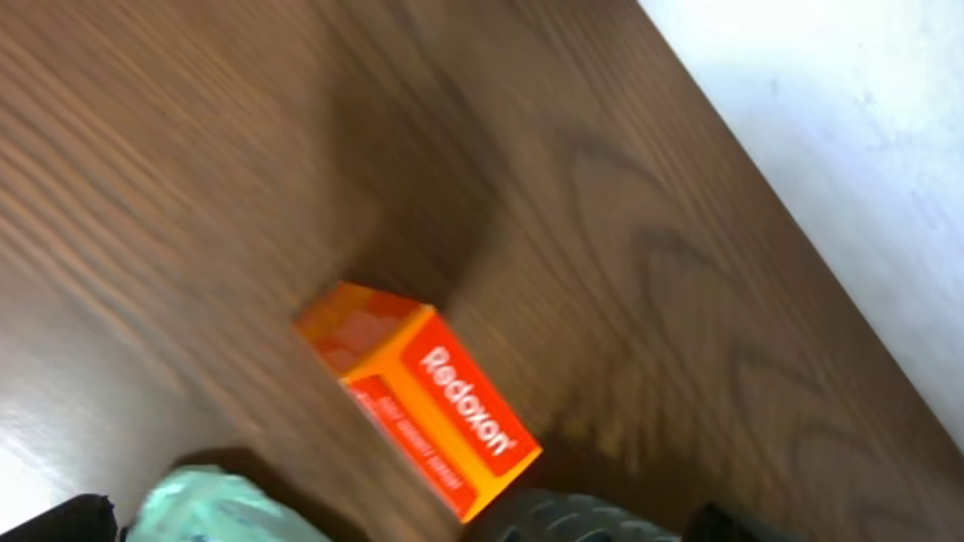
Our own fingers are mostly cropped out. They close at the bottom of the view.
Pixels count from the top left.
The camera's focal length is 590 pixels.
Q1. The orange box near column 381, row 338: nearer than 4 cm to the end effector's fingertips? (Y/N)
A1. N

